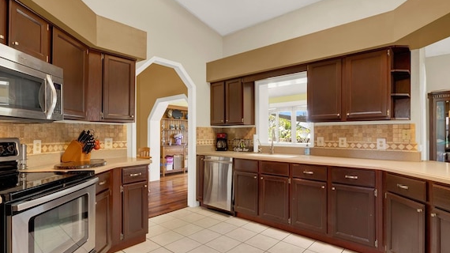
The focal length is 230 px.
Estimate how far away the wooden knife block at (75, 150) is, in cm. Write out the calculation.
Edges: (61, 156), (90, 155)
Actual size ~ 32.1 cm
Size in the image = sqrt((90 - 61)**2 + (156 - 155)**2) = 29 px
Depth = focal length * actual size / size in the image = 230 * 32.1 / 29 = 254.6 cm
